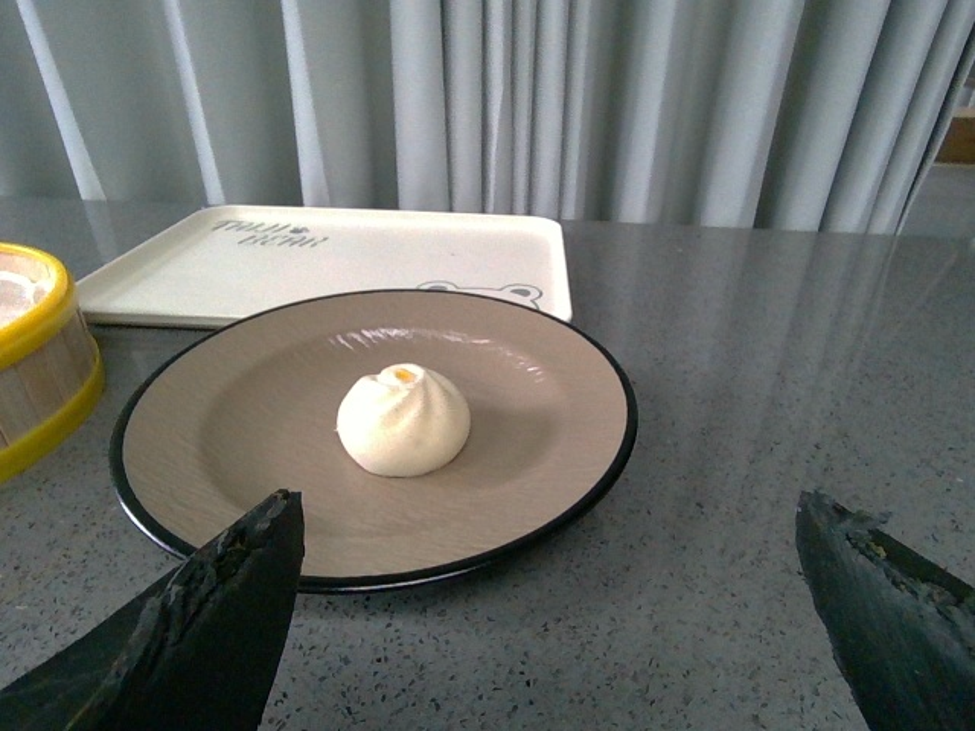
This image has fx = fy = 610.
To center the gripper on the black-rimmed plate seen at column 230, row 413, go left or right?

left

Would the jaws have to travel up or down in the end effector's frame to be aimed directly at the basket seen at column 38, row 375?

down

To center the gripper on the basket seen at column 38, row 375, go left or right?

left

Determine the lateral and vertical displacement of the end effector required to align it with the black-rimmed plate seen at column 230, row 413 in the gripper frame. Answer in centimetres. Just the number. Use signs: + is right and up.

(-13.1, -9.1)

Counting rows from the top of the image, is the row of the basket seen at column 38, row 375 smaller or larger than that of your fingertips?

smaller

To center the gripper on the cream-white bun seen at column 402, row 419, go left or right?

left

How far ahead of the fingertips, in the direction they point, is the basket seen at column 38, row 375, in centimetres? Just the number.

18.4

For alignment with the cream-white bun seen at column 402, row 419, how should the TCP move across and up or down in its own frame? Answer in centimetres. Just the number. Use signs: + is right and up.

(-4.4, -7.4)

